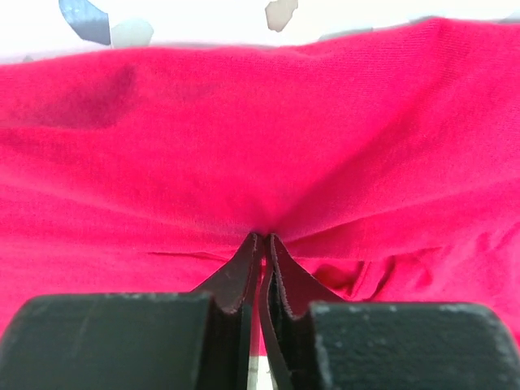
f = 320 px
Determine if the crimson cloth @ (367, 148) is positioned left of the end effector. True or false? False
How far ahead of the fingertips, in the direction they point, is the crimson cloth? About 0.6 inches
